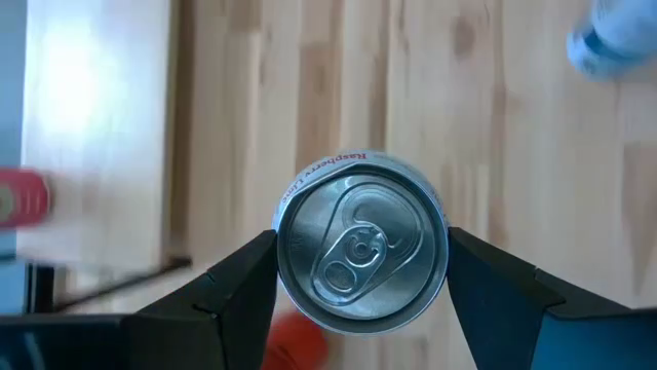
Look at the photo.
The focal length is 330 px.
Q: Between the pink can located at (361,244) and pixel (445,39), which is at greater depth?
A: pixel (445,39)
Q: What is the depth value of pixel (111,226)? Use inches. Just the number.
A: 13.2
Q: Has pixel (453,44) got more than 24 in of space between it and the camera?
A: no
Q: Report the depth value at pixel (445,354). Use inches. Just the number.
A: 11.2
Q: I'm wondering how far pixel (108,294) is from the pink can located at (361,244). Use inches. Just the number.
A: 15.7
Q: So is pixel (108,294) further from the camera than 30 in, would you say?
A: no
